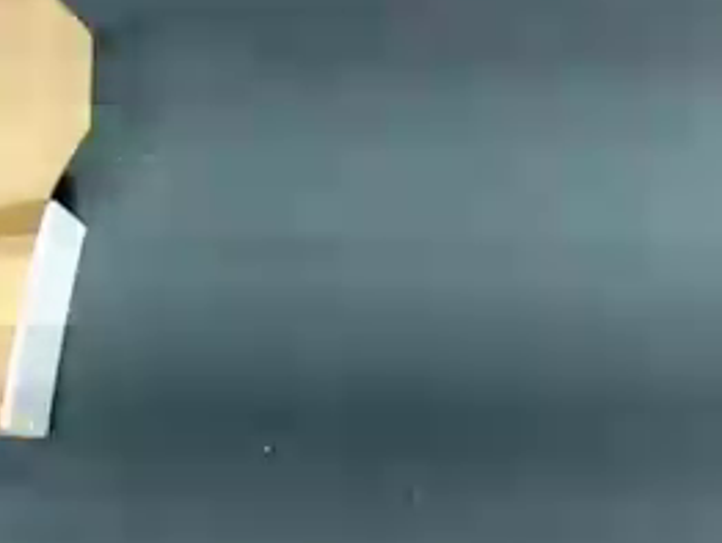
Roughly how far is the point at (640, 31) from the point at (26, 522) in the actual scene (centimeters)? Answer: It's about 54.5 cm.
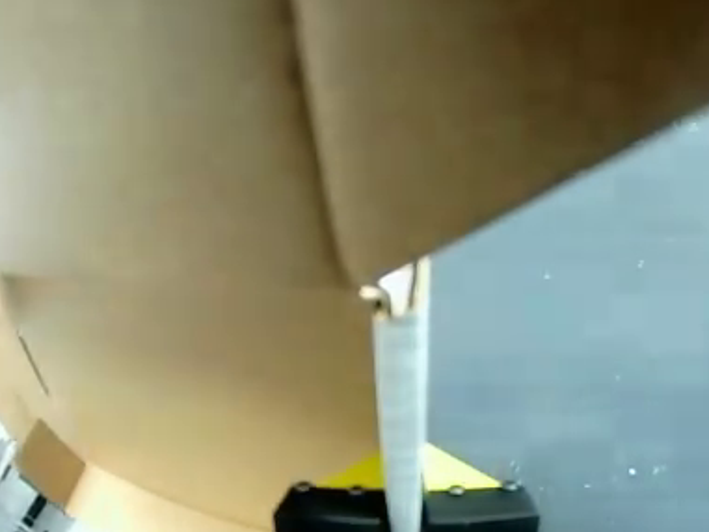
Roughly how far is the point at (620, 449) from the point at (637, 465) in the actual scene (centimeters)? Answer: It's about 1.3 cm.
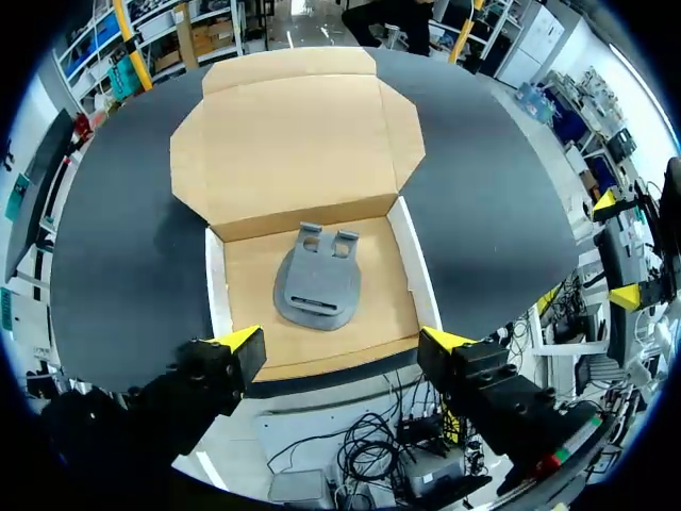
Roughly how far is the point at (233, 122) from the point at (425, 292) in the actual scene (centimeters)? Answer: It's about 24.3 cm.
